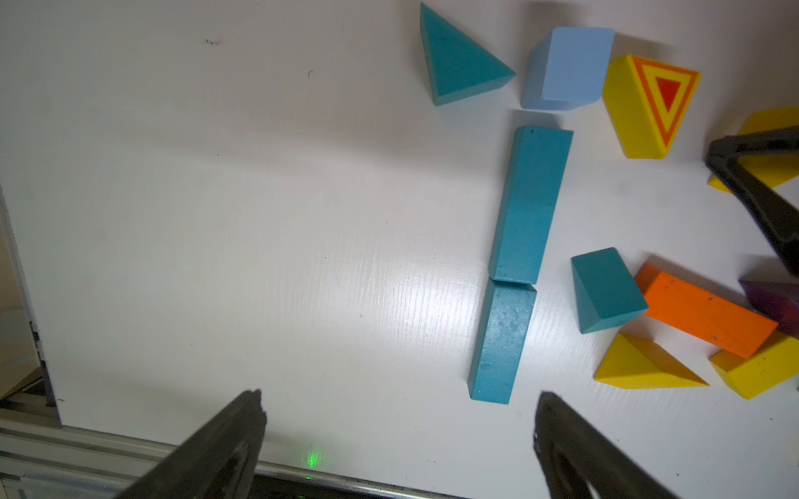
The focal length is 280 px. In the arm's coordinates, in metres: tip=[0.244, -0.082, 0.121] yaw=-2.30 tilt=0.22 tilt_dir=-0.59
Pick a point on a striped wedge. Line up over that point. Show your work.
Striped wedge: at (652, 104)
Spot straight below the gripper: (404, 281)
Offset right in the image: about 0.127 m
Offset up in the image: about 0.103 m
Image right, in the arm's axes = (cos(yaw), sin(yaw)) = (cos(-2.30), sin(-2.30)) = (-0.666, -0.746)
Image up, in the arm's axes = (-sin(yaw), cos(yaw)) = (0.746, -0.666)
Move = offset right * image right + offset up * image up = 0.127 * (-0.666, -0.746) + 0.103 * (0.746, -0.666) = (-0.008, -0.163) m
Target = tip + move = (0.244, -0.082) + (-0.008, -0.163) = (0.236, -0.245) m
Length of the move = sqrt((-0.008)^2 + (-0.163)^2) = 0.163 m
Lined up already (within 0.02 m)? 0.163 >= 0.02, so no
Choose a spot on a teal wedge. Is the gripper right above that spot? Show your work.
Teal wedge: at (458, 60)
Spot straight below the gripper: (404, 281)
Offset right in the image: about 0.028 m
Offset up in the image: about 0.123 m
Image right, in the arm's axes = (cos(yaw), sin(yaw)) = (cos(-2.30), sin(-2.30)) = (-0.666, -0.746)
Image up, in the arm's axes = (-sin(yaw), cos(yaw)) = (0.746, -0.666)
Move = offset right * image right + offset up * image up = 0.028 * (-0.666, -0.746) + 0.123 * (0.746, -0.666) = (0.073, -0.103) m
Target = tip + move = (0.244, -0.082) + (0.073, -0.103) = (0.317, -0.185) m
Length of the move = sqrt(0.073^2 + (-0.103)^2) = 0.126 m
Lined up (within 0.02 m)? 0.126 >= 0.02, so no
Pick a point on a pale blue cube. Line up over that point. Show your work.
Pale blue cube: at (571, 65)
Spot straight below the gripper: (404, 281)
Offset right in the image: about 0.083 m
Offset up in the image: about 0.120 m
Image right, in the arm's axes = (cos(yaw), sin(yaw)) = (cos(-2.30), sin(-2.30)) = (-0.666, -0.746)
Image up, in the arm's axes = (-sin(yaw), cos(yaw)) = (0.746, -0.666)
Move = offset right * image right + offset up * image up = 0.083 * (-0.666, -0.746) + 0.120 * (0.746, -0.666) = (0.034, -0.142) m
Target = tip + move = (0.244, -0.082) + (0.034, -0.142) = (0.278, -0.224) m
Length of the move = sqrt(0.034^2 + (-0.142)^2) = 0.146 m
Lined up already (within 0.02 m)? 0.146 >= 0.02, so no
